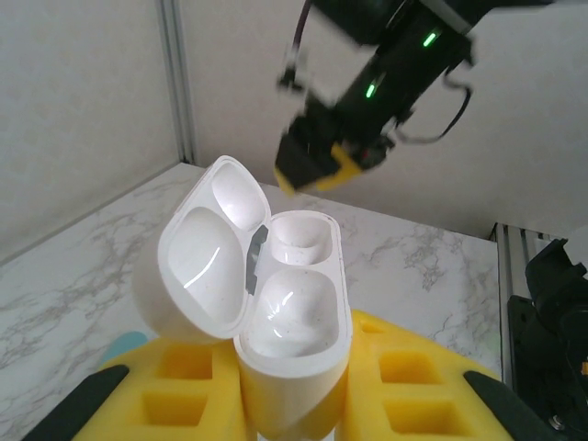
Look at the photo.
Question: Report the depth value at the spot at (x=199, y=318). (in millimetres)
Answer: 67 mm

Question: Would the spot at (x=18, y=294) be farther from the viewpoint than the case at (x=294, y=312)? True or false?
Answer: true

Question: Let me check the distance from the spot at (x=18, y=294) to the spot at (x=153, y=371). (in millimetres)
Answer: 569 mm

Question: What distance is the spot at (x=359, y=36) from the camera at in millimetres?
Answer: 300 mm

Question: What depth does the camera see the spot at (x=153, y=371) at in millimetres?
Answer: 70 mm

